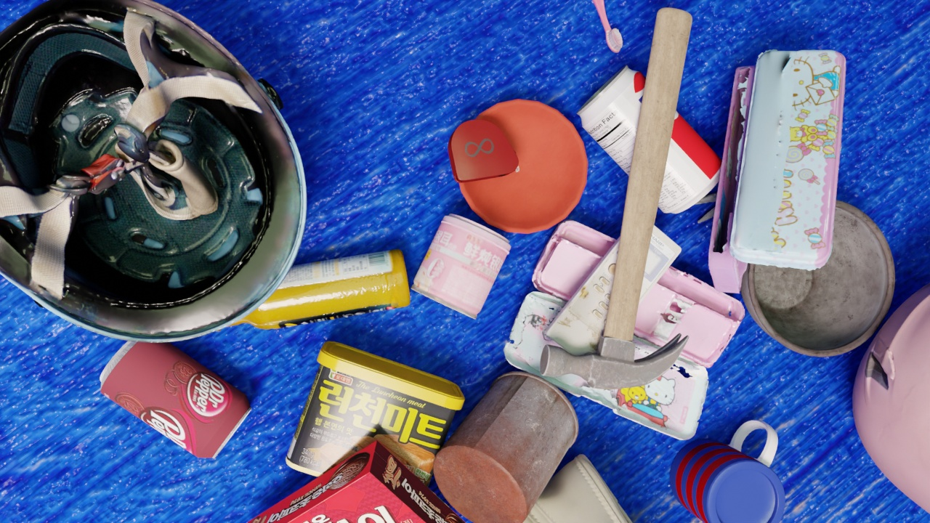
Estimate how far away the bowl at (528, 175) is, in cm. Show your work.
Endpoints: (451, 164), (587, 164)
Real size ≈ 12.7 cm
Size in the image = 587 − 451 = 136 px
Focal length ≈ 670 px
Depth = focal length × real size / size in the image = 670 × 12.7 / 136 = 62.6 cm
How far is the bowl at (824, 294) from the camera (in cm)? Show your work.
Endpoints: (758, 325), (884, 236)
Real size ≈ 14.9 cm
Size in the image = √((884 − 758)² + (325 − 236)²) = 154 px
Depth = focal length × real size / size in the image = 670 × 14.9 / 154 = 64.8 cm
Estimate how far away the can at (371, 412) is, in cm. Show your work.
Endpoints: (306, 402), (440, 447)
Real size ≈ 12.4 cm
Size in the image = √((440 − 306)² + (447 − 402)²) = 141 px
Depth = focal length × real size / size in the image = 670 × 12.4 / 141 = 58.9 cm
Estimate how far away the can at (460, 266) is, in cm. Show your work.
Endpoints: (481, 224), (442, 304)
Real size ≈ 8.0 cm
Size in the image = √((481 − 442)² + (304 − 224)²) = 89 px
Depth = focal length × real size / size in the image = 670 × 8.0 / 89 = 60.2 cm
